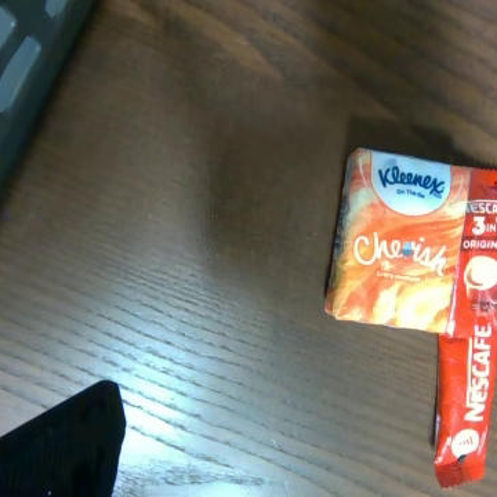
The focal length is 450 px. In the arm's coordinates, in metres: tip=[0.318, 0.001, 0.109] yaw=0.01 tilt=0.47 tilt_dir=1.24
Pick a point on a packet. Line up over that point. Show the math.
Packet: pixel (418, 264)
Going straight down, the gripper lands at: (265, 315)
Error right in the image: about 0.063 m
Error up in the image: about 0.026 m
Image right, in the arm's axes = (cos(yaw), sin(yaw)) = (cos(0.01), sin(0.01)) = (1.000, 0.010)
Image up, in the arm's axes = (-sin(yaw), cos(yaw)) = (-0.010, 1.000)
Move = error right * image right + error up * image up = 0.063 * (1.000, 0.010) + 0.026 * (-0.010, 1.000) = (0.063, 0.027) m
Goal = tip + move = (0.318, 0.001) + (0.063, 0.027) = (0.381, 0.028) m
Distance to move = sqrt(0.063^2 + 0.027^2) = 0.069 m
Lined up already (within 0.02 m)? 0.069 >= 0.02, so no
